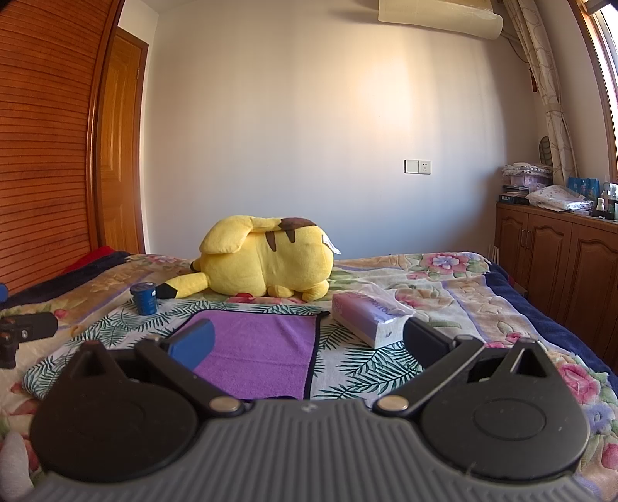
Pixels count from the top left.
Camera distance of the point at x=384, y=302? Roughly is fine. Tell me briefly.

Somewhere near 53 cm.

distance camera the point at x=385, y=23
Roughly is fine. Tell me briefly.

Roughly 144 cm.

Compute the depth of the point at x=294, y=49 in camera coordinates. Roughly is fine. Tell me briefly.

Maybe 155 cm.

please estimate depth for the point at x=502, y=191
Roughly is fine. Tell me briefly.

Its depth is about 159 cm.

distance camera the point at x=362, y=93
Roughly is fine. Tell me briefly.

Somewhere near 159 cm.

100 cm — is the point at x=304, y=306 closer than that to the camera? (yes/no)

yes

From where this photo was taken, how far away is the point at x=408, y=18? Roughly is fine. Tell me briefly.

Close to 131 cm.

